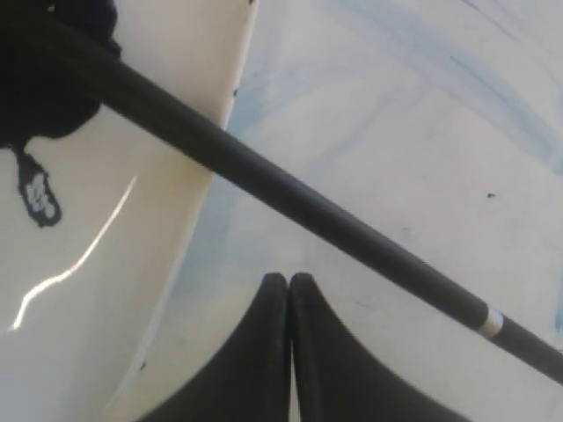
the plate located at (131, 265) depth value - 0.140 metres
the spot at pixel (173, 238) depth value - 0.144 metres
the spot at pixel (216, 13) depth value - 0.140 metres
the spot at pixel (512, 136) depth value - 0.177 metres
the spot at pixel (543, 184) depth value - 0.183 metres
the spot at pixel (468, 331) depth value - 0.177 metres
